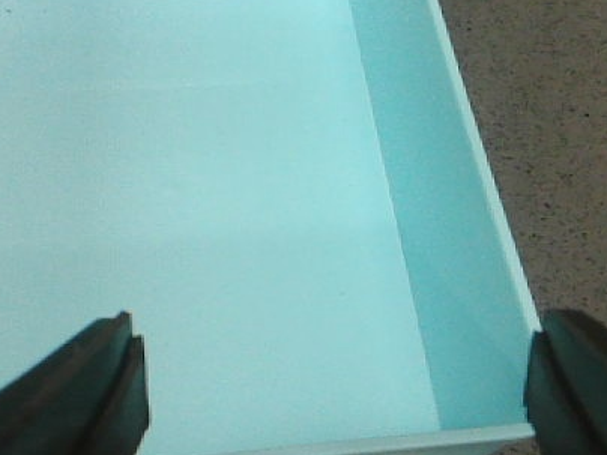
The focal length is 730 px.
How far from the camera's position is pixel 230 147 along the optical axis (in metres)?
0.38

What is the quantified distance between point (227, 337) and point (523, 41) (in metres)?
0.25

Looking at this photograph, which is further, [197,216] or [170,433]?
[197,216]

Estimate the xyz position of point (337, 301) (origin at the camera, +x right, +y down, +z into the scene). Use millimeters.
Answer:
(15, 33, 334)

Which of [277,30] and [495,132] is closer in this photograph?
[495,132]

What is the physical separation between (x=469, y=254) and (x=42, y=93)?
0.801ft

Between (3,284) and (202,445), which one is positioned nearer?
(202,445)

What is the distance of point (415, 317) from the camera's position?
13.06 inches

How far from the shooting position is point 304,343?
323 mm

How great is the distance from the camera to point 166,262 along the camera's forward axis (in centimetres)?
33.9

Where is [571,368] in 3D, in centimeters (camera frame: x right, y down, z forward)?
(3.6, 1.9, 9.9)

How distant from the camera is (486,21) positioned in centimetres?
43.8

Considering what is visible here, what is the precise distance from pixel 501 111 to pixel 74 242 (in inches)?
9.16

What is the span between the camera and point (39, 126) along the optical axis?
0.37 m

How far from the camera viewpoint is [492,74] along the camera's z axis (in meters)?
0.42

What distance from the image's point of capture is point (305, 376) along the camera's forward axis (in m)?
0.32

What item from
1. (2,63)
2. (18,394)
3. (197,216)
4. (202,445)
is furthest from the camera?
(2,63)

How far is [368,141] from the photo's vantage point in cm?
38.3

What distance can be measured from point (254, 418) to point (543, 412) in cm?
21.0

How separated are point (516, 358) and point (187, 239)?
0.575 feet

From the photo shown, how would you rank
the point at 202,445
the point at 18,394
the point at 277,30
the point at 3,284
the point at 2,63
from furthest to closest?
1. the point at 277,30
2. the point at 2,63
3. the point at 3,284
4. the point at 202,445
5. the point at 18,394

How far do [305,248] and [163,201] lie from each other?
72mm

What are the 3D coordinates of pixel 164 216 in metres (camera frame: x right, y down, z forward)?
(-0.065, -0.005, 0.351)
